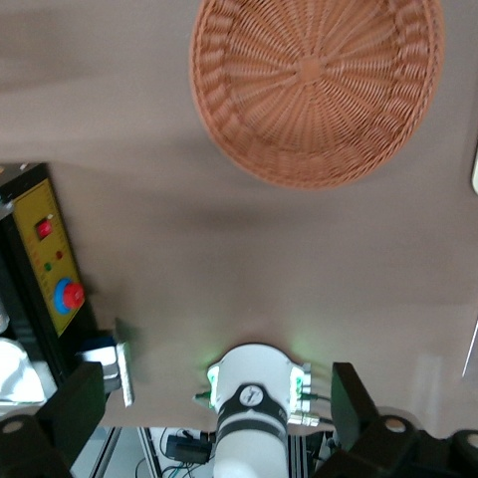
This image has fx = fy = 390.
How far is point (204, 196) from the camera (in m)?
0.599
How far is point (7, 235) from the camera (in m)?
0.500
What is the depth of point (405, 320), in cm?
68.8
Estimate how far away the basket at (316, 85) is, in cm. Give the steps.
Physical size ~ 28.5 cm
Edges: (193, 94), (432, 94)
Size in pixels = 432 - 193 = 239 px
Distance from the camera = focal length * physical size / size in pixels = 390 * 28.5 / 239 = 46.5 cm
